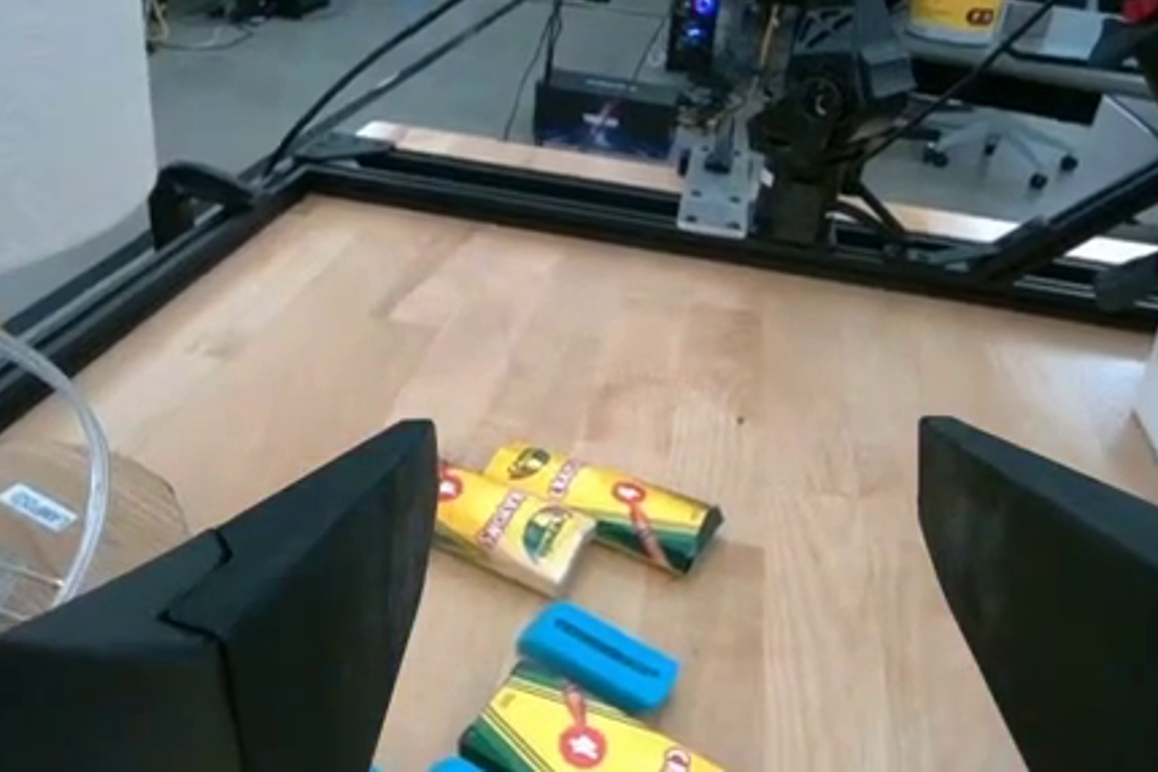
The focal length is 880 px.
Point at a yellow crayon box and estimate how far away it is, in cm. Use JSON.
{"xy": [657, 525], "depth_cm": 36.3}
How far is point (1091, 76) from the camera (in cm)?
103.8
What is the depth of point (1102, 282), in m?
0.47
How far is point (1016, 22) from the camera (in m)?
1.13
